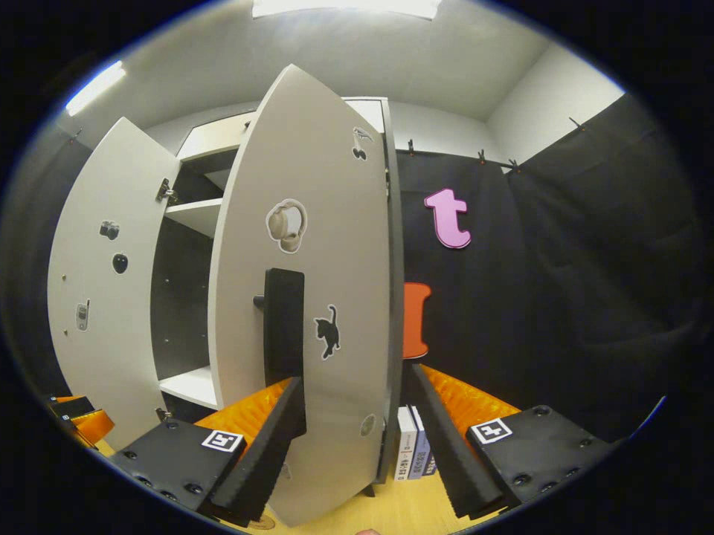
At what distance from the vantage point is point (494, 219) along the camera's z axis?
2.768ft

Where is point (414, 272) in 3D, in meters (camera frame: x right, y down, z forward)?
(0.203, 0.019, 0.812)

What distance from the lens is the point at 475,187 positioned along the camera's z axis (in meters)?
0.882

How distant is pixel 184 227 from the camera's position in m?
0.487

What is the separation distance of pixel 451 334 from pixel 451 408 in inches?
30.19

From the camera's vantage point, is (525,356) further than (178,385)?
Yes

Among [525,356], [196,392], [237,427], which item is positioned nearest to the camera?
[237,427]

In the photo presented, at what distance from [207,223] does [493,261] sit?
95.6 centimetres

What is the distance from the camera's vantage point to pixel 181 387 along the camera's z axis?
0.368 metres

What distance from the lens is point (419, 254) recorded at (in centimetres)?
82.4

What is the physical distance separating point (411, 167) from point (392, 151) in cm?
60.6

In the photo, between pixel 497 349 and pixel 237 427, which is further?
pixel 497 349

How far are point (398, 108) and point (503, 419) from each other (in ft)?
6.337

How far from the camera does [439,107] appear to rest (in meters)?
1.440

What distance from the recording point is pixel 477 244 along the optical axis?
825 mm

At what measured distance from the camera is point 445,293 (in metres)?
0.796

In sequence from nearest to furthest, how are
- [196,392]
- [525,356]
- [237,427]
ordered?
[237,427], [196,392], [525,356]

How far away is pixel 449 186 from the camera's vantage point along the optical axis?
34.76 inches

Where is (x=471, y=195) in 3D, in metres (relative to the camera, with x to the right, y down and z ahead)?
(0.486, -0.348, 0.873)

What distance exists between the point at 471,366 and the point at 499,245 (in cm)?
54.2

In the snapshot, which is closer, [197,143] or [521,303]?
[197,143]

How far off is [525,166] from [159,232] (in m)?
1.375

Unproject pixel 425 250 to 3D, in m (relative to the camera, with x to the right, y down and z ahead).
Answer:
(0.246, -0.069, 0.826)
